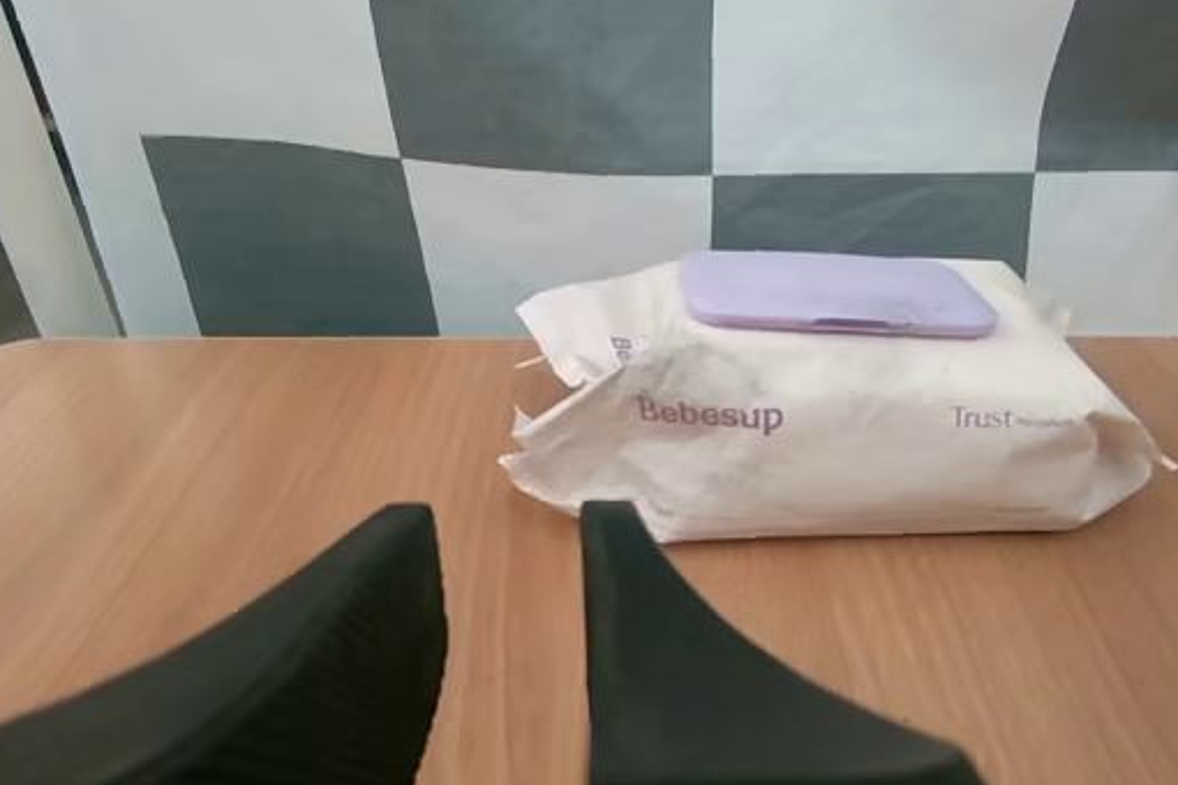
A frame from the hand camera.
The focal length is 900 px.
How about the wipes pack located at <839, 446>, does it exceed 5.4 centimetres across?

yep

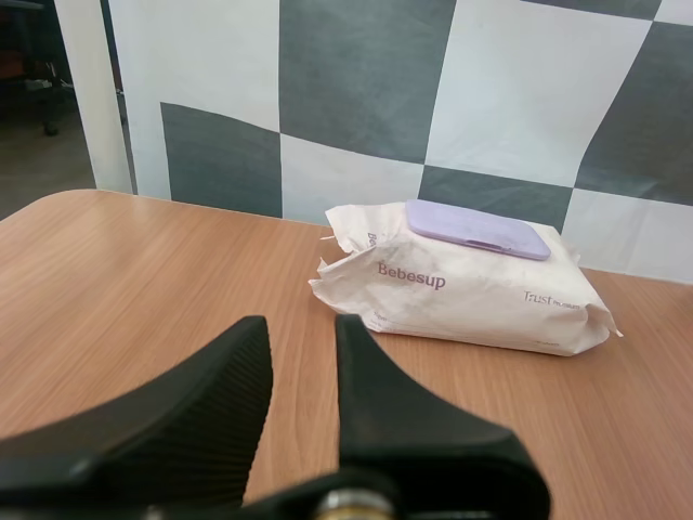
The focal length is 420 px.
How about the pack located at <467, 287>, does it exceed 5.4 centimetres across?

yep

